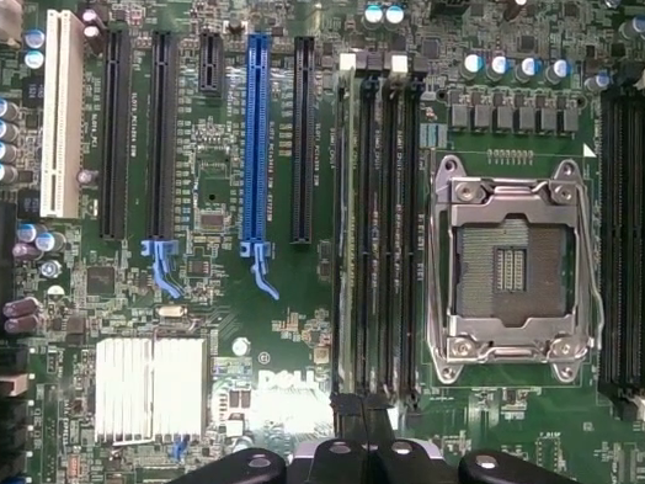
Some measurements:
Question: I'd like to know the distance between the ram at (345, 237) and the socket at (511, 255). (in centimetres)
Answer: 7.7

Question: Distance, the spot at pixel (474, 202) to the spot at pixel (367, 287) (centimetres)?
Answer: 6.2

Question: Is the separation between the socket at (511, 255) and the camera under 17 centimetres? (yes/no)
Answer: no

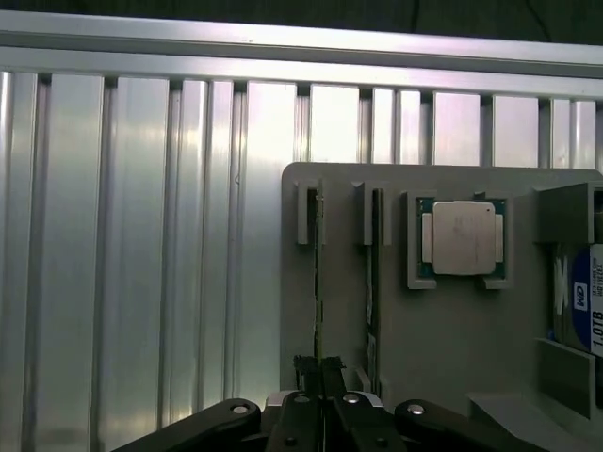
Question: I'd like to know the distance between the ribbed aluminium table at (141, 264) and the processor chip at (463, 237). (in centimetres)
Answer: 19.2

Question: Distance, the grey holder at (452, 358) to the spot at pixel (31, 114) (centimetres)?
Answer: 29.8

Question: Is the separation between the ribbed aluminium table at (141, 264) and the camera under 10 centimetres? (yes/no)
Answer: no

